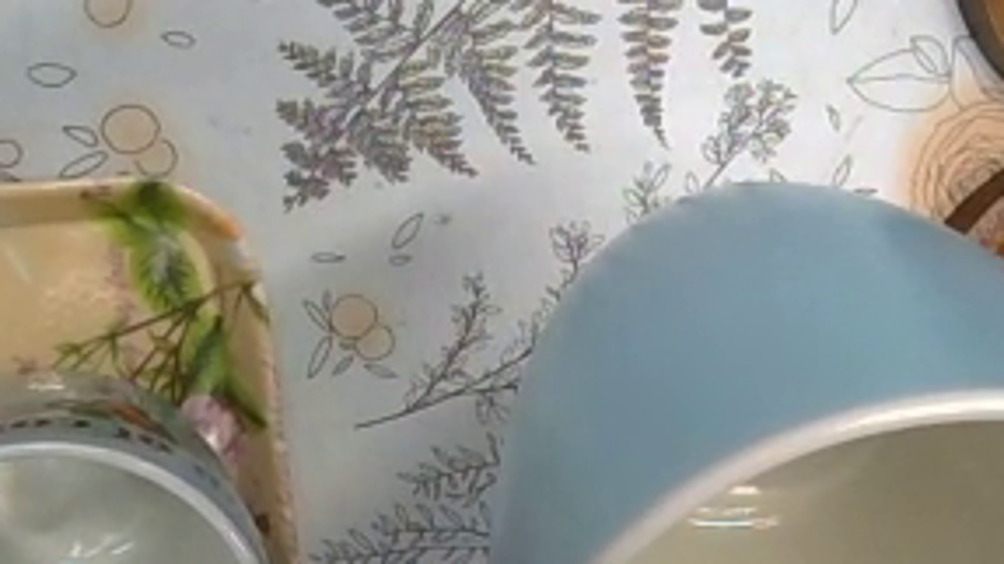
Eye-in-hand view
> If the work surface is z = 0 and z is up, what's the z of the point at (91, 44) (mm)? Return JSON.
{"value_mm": 0}
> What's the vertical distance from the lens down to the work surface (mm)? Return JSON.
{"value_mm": 293}
